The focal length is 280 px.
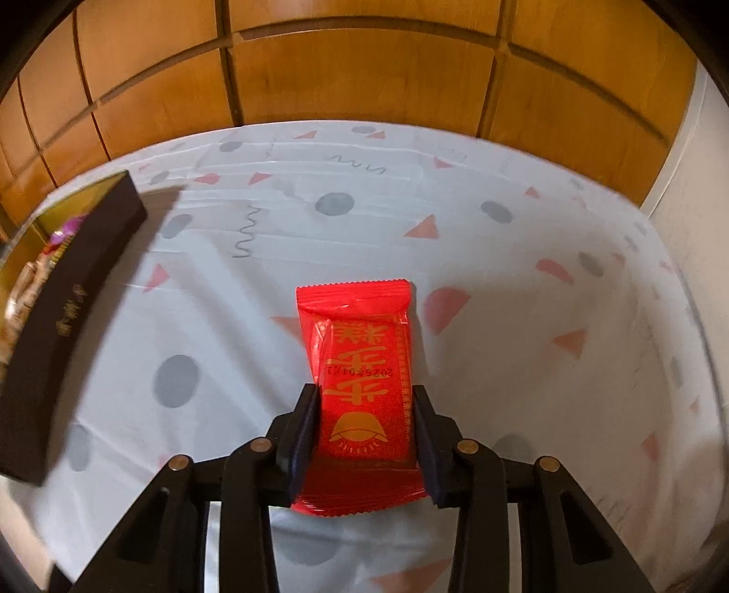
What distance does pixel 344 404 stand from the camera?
108 millimetres

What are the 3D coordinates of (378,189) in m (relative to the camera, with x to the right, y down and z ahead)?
(0.014, -0.109, 0.221)

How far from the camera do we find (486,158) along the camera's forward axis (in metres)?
0.280

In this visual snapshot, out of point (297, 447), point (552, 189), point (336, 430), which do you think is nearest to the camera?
point (297, 447)

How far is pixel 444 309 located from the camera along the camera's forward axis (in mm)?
158

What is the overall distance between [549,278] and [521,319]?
0.181ft

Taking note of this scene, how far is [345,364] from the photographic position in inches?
4.71

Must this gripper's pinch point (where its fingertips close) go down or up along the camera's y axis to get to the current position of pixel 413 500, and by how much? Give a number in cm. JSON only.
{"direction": "down", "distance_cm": 3.7}

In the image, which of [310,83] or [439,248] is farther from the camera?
[310,83]

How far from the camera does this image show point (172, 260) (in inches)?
6.83

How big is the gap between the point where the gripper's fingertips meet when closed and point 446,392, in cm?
4.0

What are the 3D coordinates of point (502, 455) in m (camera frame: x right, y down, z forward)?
(0.068, 0.067, 0.113)

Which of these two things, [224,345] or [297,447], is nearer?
[297,447]

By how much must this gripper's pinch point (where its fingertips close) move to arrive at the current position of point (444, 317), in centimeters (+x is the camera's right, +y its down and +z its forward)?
(4.5, -3.7, 2.5)

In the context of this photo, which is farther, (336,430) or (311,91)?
(311,91)

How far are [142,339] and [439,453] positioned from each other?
177 millimetres

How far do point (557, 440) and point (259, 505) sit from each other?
0.477 feet

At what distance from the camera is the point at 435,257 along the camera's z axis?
7.08 inches

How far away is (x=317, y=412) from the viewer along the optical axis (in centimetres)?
10.6

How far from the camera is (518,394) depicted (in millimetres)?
130

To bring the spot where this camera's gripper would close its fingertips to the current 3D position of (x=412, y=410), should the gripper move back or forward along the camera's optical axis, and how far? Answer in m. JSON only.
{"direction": "back", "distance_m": 0.022}

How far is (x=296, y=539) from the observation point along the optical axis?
0.090 metres

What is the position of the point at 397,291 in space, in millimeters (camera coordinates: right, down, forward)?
(18, -14, 142)

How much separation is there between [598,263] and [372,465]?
0.870ft

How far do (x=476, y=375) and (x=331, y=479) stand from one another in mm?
89

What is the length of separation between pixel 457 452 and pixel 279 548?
8.8cm

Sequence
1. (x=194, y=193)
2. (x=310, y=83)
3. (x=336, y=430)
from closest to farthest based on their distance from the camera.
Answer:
(x=336, y=430)
(x=194, y=193)
(x=310, y=83)
